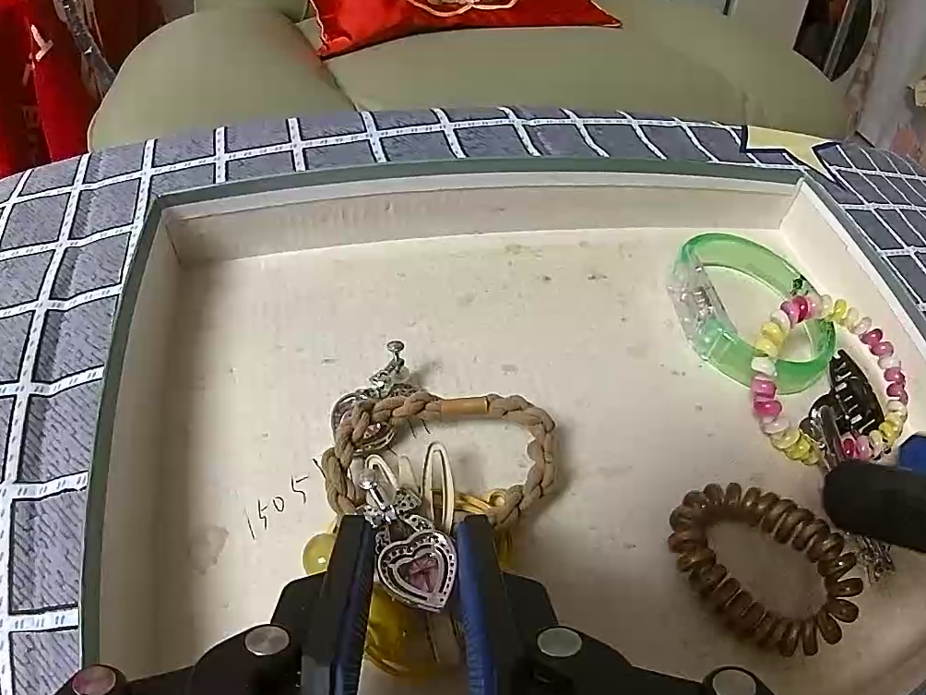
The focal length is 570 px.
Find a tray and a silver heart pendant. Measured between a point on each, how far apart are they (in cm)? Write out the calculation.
Tray: pixel (264, 303), depth ≈ 19.4 cm
Silver heart pendant: pixel (418, 565), depth ≈ 12.7 cm
Difference across the image ≈ 8.9 cm
Depth difference = 19.4 - 12.7 = 6.7 cm
Total distance = sqrt(difference across the image^2 + depth difference^2) = sqrt(8.9^2 + 6.7^2) = 11.1 cm
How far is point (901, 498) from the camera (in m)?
0.098
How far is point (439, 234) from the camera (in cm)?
21.6
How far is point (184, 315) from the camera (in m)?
0.187
